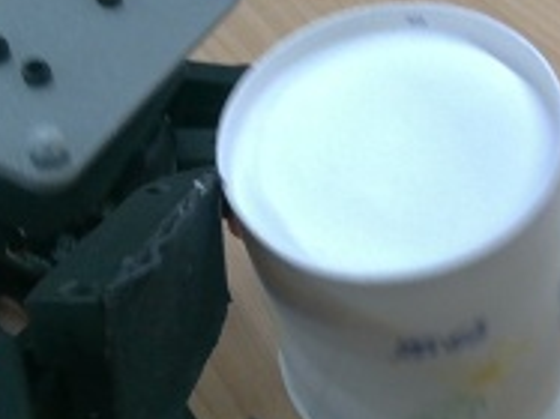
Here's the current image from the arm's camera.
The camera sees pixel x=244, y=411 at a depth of 11 inches.
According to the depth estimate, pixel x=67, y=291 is 3 inches from the camera.
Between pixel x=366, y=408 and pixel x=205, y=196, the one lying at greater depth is pixel x=366, y=408.
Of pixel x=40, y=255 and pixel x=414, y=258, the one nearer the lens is pixel x=414, y=258.
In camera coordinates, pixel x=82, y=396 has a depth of 3 inches.
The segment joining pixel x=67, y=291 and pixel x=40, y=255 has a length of 3 inches.
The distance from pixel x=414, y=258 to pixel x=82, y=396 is 2 inches.
